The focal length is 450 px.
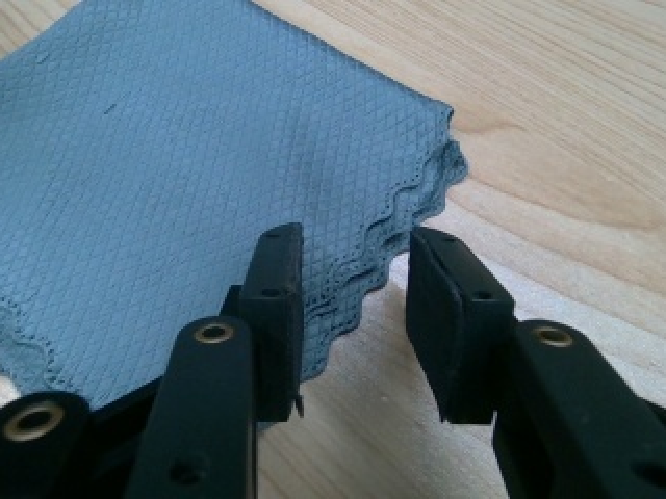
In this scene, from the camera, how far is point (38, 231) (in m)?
0.116

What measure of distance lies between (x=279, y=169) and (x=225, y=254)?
0.035 m

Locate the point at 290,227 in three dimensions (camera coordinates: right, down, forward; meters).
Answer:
(-0.009, -0.005, 0.096)

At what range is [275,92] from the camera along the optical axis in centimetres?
13.5

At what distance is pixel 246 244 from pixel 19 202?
68 mm

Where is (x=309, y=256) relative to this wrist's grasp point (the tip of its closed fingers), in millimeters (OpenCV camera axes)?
(-12, -5, 1)

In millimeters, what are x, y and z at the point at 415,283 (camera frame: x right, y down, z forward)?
(16, 7, 91)

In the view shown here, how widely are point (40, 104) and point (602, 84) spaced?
0.176 metres

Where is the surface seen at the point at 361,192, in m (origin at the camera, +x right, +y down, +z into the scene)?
(0.008, -0.015, 0.123)

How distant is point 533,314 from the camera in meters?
0.114

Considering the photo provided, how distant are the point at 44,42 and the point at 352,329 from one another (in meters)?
0.130

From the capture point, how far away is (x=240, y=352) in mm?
64

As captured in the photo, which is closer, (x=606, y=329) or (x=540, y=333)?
(x=540, y=333)

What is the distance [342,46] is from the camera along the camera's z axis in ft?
0.496

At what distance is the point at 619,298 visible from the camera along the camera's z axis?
0.383 feet

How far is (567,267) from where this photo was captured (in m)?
0.120

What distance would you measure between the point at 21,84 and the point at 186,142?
54 mm

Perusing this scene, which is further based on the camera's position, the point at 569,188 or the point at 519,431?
the point at 569,188

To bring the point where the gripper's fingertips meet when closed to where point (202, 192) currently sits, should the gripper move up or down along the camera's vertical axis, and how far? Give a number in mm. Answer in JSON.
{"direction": "up", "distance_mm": 22}

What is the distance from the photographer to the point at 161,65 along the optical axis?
5.47 inches

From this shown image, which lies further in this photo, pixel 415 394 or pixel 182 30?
pixel 182 30

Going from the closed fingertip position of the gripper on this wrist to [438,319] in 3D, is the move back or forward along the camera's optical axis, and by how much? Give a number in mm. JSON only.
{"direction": "back", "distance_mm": 33}

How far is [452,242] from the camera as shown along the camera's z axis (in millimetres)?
90

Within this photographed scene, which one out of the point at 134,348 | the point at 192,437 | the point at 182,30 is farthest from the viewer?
the point at 182,30

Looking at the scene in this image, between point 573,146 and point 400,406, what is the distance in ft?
0.308

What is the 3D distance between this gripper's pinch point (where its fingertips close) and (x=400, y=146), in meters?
0.041

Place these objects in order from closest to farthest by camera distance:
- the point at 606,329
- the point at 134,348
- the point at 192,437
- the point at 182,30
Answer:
the point at 192,437 → the point at 134,348 → the point at 606,329 → the point at 182,30
